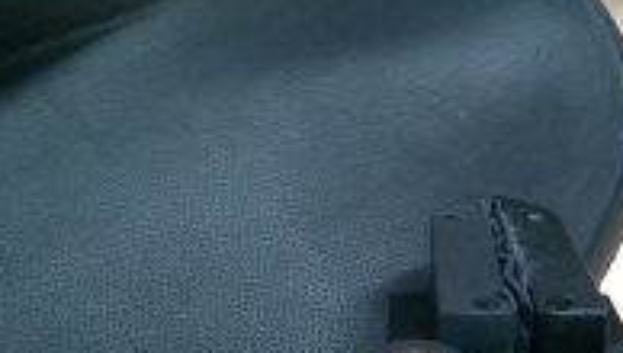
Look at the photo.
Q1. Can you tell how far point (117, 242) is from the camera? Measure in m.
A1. 0.107

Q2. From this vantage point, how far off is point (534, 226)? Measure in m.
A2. 0.097

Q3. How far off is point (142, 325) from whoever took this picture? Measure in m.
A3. 0.102

